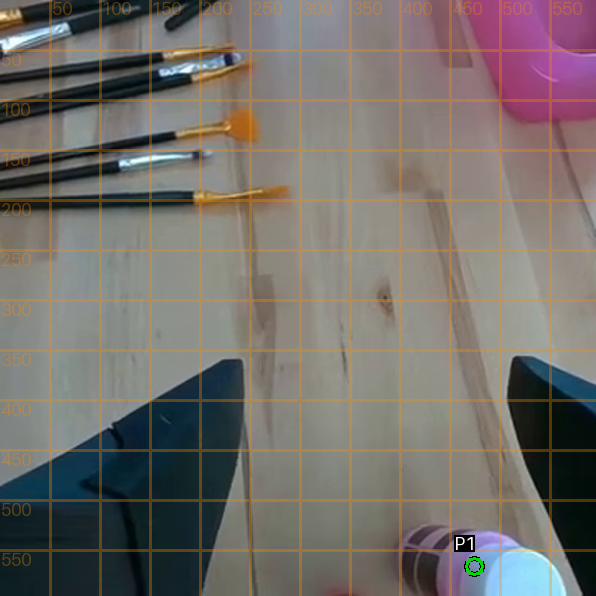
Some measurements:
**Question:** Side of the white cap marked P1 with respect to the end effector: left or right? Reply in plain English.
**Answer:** Hmm, right.

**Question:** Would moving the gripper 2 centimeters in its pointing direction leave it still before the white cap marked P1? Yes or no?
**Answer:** Yes.

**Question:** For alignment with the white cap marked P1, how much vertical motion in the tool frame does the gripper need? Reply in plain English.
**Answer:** Jog 8.9 centimeters down.

